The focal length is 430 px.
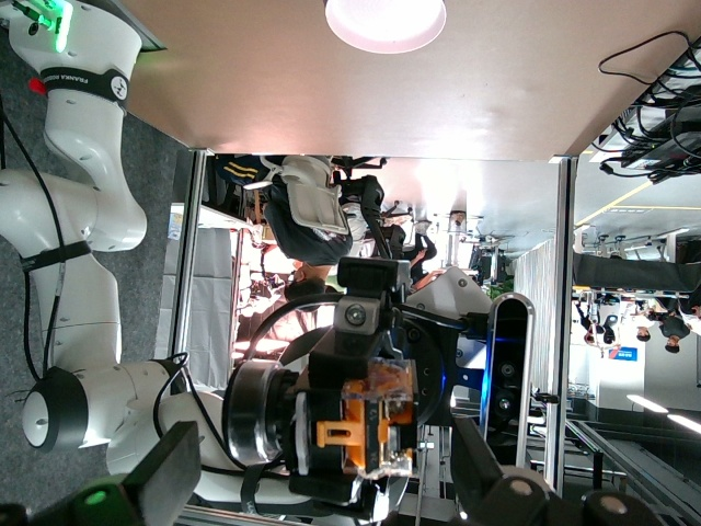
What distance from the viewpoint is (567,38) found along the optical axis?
0.709 metres

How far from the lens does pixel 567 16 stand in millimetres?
657

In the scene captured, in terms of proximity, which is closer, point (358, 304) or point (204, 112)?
point (358, 304)

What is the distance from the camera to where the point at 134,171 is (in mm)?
1222

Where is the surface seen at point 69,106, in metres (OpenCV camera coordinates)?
(-0.457, -0.258, 0.674)

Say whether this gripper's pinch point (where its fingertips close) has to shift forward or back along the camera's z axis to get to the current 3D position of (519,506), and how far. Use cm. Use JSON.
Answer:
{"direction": "back", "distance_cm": 6.7}

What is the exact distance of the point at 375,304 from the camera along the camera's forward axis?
255 millimetres

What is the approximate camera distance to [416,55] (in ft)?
2.589

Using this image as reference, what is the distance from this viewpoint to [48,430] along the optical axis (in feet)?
1.536

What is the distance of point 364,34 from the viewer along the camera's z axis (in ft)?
2.373

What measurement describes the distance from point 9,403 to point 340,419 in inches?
38.75

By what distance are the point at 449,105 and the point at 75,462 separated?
1.264 m

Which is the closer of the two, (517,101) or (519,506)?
(519,506)

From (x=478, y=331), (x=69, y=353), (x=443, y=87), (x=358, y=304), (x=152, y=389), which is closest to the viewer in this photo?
(x=358, y=304)

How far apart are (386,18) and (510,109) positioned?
433 mm

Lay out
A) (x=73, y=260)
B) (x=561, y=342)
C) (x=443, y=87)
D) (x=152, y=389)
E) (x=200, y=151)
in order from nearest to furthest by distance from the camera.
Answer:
(x=152, y=389) → (x=73, y=260) → (x=443, y=87) → (x=561, y=342) → (x=200, y=151)

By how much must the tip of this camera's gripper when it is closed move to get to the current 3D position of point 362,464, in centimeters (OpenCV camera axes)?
(1.4, 4.4, 6.4)

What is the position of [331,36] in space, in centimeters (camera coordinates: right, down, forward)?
(-4.1, -40.9, 74.7)

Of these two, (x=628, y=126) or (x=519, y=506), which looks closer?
(x=519, y=506)

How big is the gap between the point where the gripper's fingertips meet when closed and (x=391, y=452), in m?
0.081

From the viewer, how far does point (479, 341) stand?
306mm

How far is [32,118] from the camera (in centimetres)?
85.2

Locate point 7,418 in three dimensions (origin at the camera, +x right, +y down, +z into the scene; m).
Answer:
(-0.721, 0.313, 0.876)

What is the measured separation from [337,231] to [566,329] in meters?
1.267

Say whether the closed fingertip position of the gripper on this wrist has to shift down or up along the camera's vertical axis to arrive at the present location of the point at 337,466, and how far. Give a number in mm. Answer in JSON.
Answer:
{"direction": "down", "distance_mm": 47}

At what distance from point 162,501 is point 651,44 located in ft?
3.026

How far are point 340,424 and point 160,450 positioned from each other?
0.369 ft
